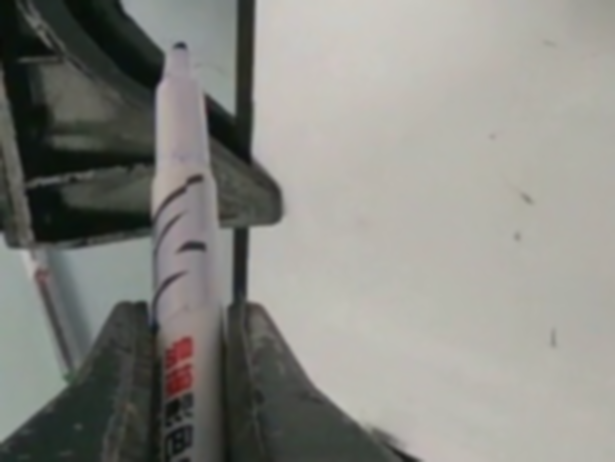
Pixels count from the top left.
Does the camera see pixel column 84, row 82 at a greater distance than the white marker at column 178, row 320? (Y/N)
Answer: Y
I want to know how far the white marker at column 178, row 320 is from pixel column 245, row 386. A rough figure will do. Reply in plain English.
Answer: The straight-line distance between the white marker at column 178, row 320 and pixel column 245, row 386 is 22 mm.
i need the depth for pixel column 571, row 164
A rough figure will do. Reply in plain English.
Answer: The camera sees pixel column 571, row 164 at a depth of 267 mm.
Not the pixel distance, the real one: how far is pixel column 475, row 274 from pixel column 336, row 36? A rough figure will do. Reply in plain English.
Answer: distance from pixel column 475, row 274 to pixel column 336, row 36 is roughly 82 mm
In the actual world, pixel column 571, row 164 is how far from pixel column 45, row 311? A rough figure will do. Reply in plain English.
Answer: Pixel column 571, row 164 and pixel column 45, row 311 are 251 mm apart.
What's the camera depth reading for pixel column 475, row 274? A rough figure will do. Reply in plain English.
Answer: The camera sees pixel column 475, row 274 at a depth of 305 mm.
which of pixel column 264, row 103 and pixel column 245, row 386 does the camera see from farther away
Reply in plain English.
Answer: Of pixel column 264, row 103 and pixel column 245, row 386, the more distant from the viewpoint is pixel column 264, row 103.
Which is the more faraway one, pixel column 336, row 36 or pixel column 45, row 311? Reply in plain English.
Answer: As for pixel column 336, row 36 and pixel column 45, row 311, the farther away is pixel column 45, row 311.
